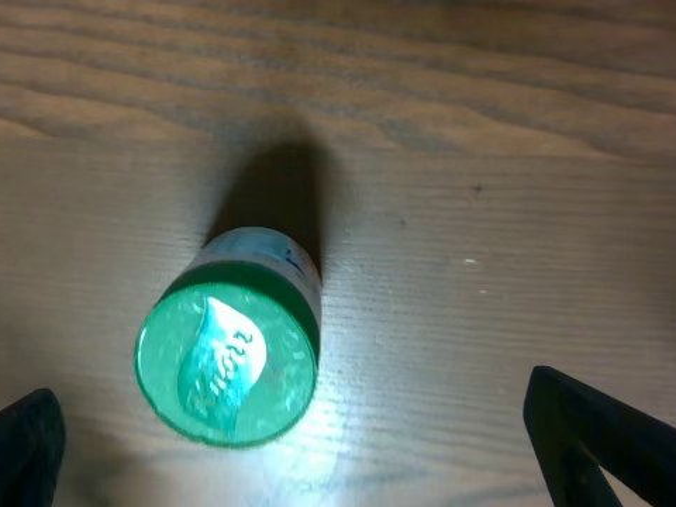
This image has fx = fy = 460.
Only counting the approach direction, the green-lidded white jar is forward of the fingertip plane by 5.9 cm.
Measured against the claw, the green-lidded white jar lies left.
